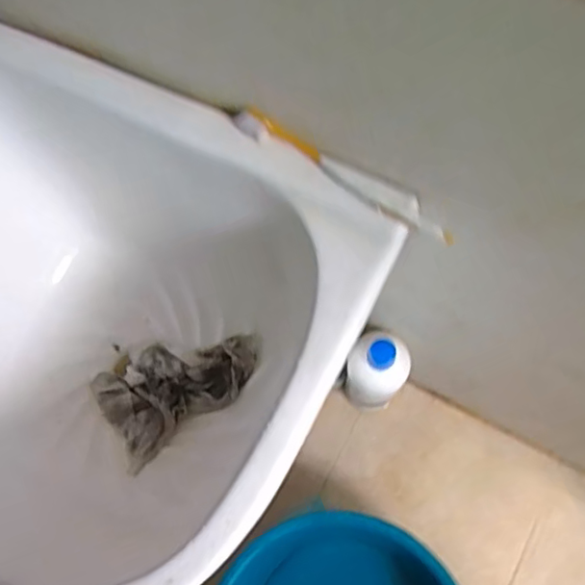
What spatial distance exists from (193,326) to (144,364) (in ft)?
0.259

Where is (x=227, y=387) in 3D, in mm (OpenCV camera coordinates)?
(-75, 109, 690)

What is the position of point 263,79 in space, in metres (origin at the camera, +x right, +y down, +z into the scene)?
(-0.019, -0.139, 0.391)

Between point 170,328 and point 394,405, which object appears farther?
point 394,405

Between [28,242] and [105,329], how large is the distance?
13.7cm

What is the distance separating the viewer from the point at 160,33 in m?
0.419

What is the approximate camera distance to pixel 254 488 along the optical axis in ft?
1.391

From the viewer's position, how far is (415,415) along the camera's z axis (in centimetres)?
95.2

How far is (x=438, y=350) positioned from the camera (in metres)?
0.736

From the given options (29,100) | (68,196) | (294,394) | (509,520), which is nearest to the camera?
(294,394)

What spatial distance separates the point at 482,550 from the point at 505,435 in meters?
0.173

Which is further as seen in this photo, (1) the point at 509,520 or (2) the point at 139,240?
(1) the point at 509,520

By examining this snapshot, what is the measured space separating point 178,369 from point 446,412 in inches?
18.12

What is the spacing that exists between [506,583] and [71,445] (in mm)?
649

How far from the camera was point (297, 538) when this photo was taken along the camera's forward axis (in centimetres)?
79.3

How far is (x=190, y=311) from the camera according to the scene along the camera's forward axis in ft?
2.470

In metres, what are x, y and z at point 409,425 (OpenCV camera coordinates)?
(0.185, 0.211, 0.949)

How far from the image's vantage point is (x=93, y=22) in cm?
43.9

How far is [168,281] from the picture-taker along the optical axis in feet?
2.436

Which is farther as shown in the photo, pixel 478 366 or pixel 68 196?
pixel 478 366

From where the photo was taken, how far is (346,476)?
3.048 ft

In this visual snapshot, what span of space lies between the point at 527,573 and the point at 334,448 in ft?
1.087

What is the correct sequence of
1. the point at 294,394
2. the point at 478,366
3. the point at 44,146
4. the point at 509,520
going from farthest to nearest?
the point at 509,520 > the point at 478,366 > the point at 44,146 > the point at 294,394
